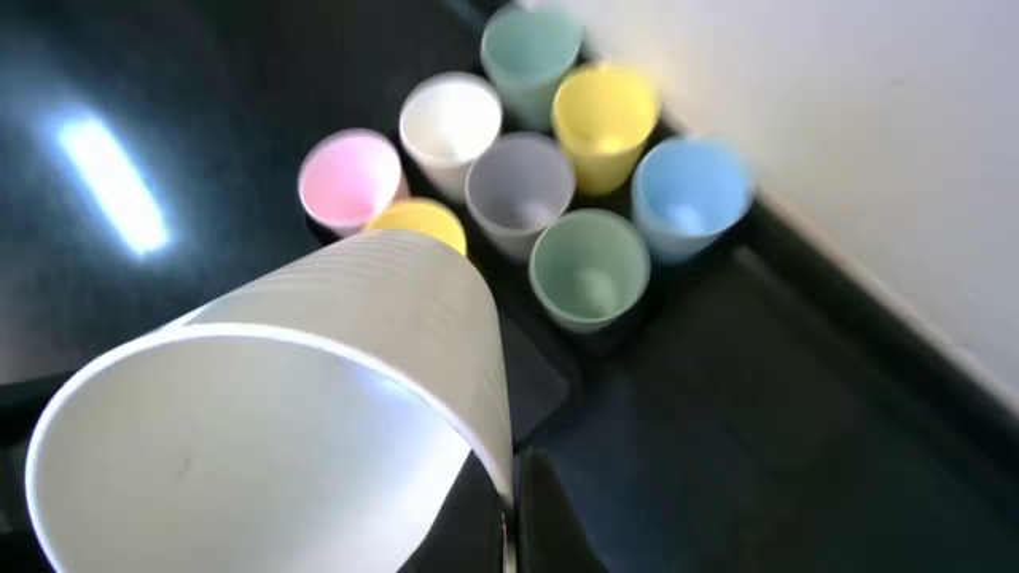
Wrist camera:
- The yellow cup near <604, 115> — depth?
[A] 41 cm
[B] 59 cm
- [A] 41 cm
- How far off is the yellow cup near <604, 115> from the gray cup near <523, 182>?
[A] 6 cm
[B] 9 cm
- [B] 9 cm
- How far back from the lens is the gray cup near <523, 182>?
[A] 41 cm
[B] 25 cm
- [A] 41 cm
